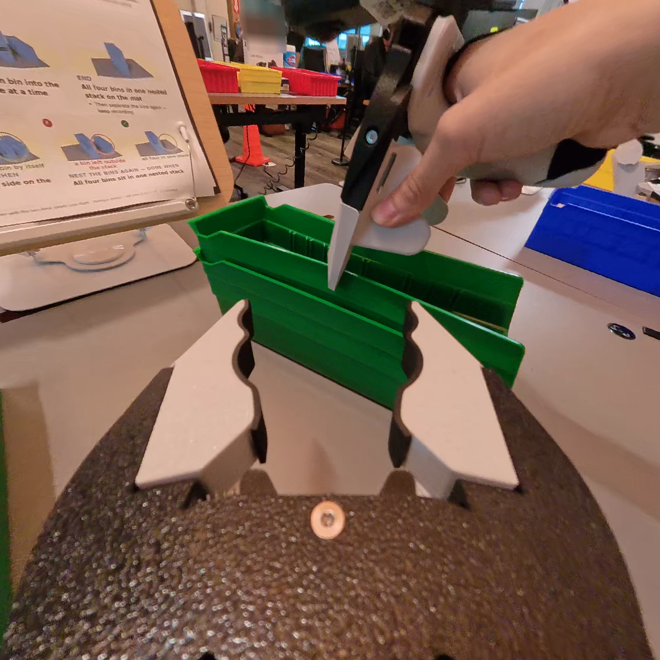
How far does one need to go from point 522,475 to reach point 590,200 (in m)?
0.881

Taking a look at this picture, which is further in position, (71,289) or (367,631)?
(71,289)

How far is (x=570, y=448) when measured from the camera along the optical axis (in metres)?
0.269

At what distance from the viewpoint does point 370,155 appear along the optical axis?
15.0 cm

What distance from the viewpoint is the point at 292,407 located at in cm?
27.0

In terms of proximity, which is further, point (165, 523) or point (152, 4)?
point (152, 4)

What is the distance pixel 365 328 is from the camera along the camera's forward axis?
8.43 inches

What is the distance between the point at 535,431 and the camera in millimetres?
71

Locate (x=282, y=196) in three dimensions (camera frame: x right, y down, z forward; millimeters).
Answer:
(-113, -318, 661)

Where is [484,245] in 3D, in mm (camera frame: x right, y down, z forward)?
(328, -178, 586)

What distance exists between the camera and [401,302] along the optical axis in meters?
0.198

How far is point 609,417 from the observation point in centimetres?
29.9

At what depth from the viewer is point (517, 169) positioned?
15.5cm

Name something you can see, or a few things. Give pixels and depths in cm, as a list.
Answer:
- instruction board [89, 107]: 27.6 cm
- beige table [107, 357]: 29.0 cm
- blue bin [600, 235]: 51.6 cm
- green strip [2, 500]: 19.2 cm

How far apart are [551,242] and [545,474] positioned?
0.691m

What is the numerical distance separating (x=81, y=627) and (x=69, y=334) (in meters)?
0.371

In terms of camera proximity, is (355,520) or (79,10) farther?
(79,10)

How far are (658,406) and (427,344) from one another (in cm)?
41.2
